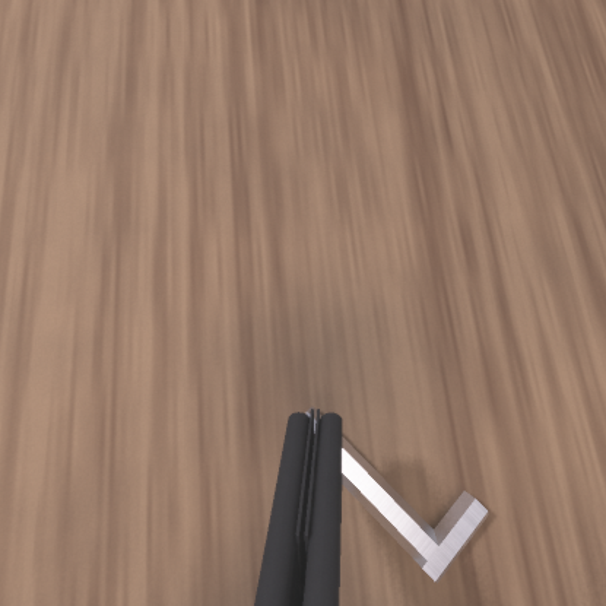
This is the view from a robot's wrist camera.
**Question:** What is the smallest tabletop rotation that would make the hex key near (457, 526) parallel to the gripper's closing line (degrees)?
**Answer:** 43

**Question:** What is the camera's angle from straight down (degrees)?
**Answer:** 15

